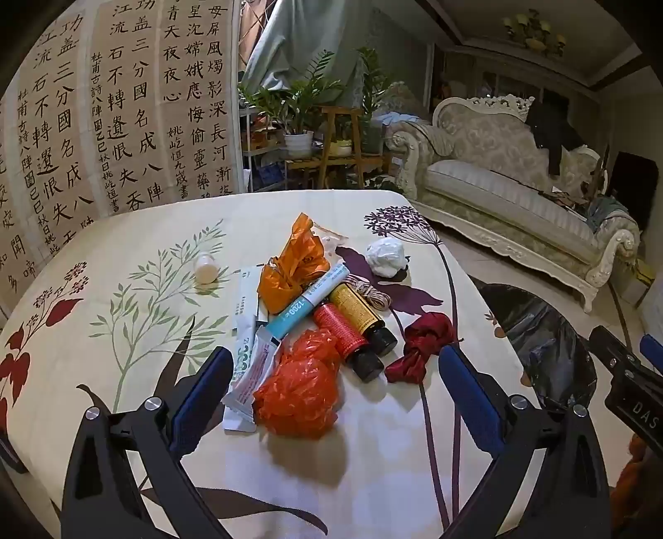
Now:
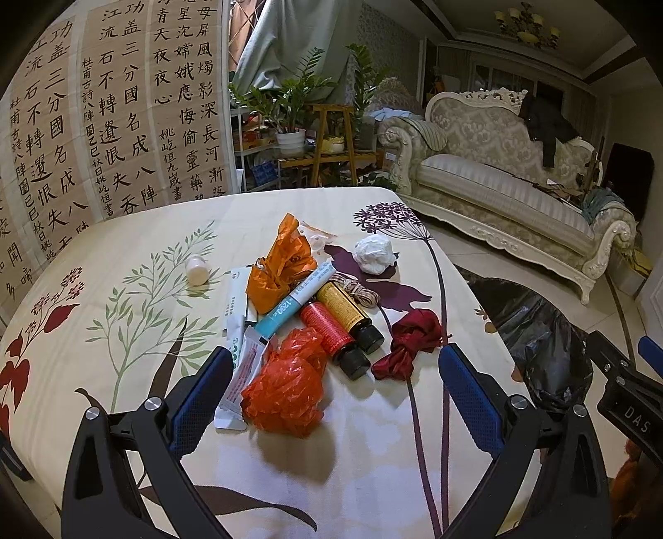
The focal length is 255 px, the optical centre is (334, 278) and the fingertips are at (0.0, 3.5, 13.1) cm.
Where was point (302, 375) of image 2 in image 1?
[319, 377]
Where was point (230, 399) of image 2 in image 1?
[240, 400]
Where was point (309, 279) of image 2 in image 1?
[322, 280]
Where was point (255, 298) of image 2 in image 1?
[267, 298]
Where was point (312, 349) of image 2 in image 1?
[326, 351]
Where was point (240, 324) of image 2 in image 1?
[251, 323]
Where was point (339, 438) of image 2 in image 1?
[352, 441]
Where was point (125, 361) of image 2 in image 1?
[130, 359]
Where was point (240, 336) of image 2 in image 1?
[252, 335]
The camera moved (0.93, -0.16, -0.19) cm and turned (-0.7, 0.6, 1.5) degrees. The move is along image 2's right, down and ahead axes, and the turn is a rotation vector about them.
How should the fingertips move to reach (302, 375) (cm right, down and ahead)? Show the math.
In image 1: (319, 377)
Lens distortion: small
Without the rotation = (319, 377) rotated by (0.7, -0.6, -1.5) degrees = (319, 374)
Disparity in x = 319 − 302 = 17 px
Pixels from centre = 319 − 334 = -15 px
Depth = (focal length × move right − pixels from centre × move ahead) / disparity = (255 × 0.93 − (-15) × (-0.19)) / 17 = (237.15 − 2.85) / 17 = 234.3 / 17 = 13.8 cm
Right of the camera ≈ -1.8 cm
Down from the camera ≈ 5.6 cm
From the fingertips = (right, down, depth) − fingertips = (-1.8, 5.6, 13.8) − (0.0, 3.5, 13.1) = (-1.8, 2.1, 0.7) cm
Between the fingers? no
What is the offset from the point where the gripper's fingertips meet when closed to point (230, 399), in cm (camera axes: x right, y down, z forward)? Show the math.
In image 1: (240, 400)
Lens distortion: too large to triangulate
Depth by eye ≈ 15.0 cm
Right of the camera ≈ -7.2 cm
Down from the camera ≈ 8.2 cm
From the fingertips = (right, down, depth) − fingertips = (-7.2, 8.2, 15.0) − (0.0, 3.5, 13.1) = (-7.2, 4.7, 1.9) cm
Between the fingers? no
